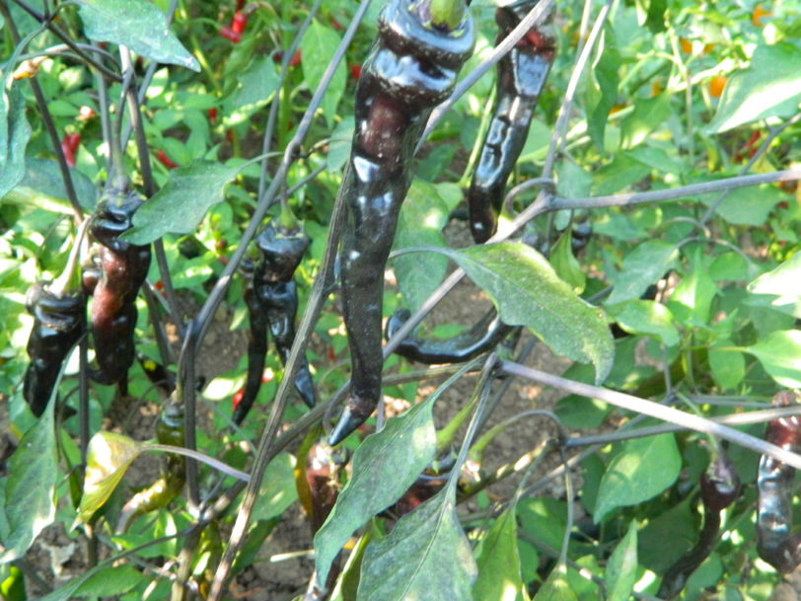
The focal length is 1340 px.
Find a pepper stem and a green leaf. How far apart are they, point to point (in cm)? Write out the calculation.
Pepper stem: pixel (70, 268), depth ≈ 56.8 cm
Green leaf: pixel (378, 478), depth ≈ 48.9 cm
Gap across the image ≈ 15.4 cm
Depth gap = 56.8 − 48.9 = 7.9 cm
Straight-line distance = √(gap across the image² + depth gap²) = √(15.4² + 7.9²) = 17.3 cm
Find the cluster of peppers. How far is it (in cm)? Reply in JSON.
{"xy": [274, 309], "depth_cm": 62.1}
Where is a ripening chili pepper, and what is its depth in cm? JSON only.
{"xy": [116, 284], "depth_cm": 57.0}
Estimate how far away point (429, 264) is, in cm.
54.6
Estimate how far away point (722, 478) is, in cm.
60.3
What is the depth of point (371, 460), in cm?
49.4
